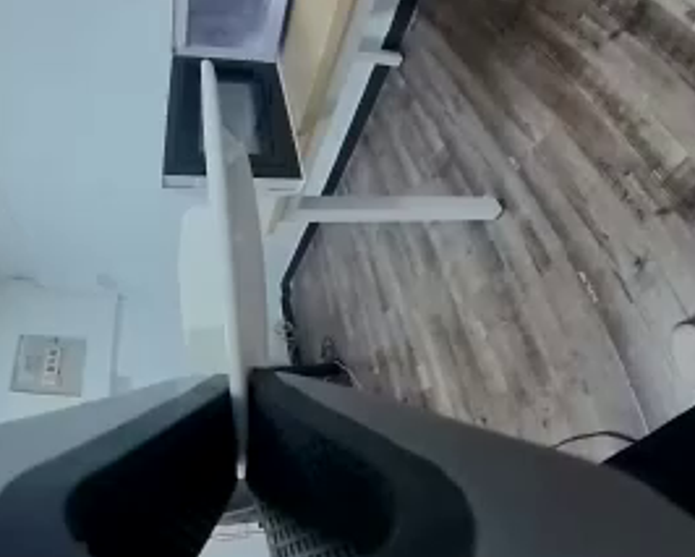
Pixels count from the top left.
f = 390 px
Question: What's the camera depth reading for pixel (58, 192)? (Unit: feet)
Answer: 6.1

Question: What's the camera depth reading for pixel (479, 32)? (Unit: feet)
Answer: 3.8

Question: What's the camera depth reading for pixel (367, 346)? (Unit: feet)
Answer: 6.8

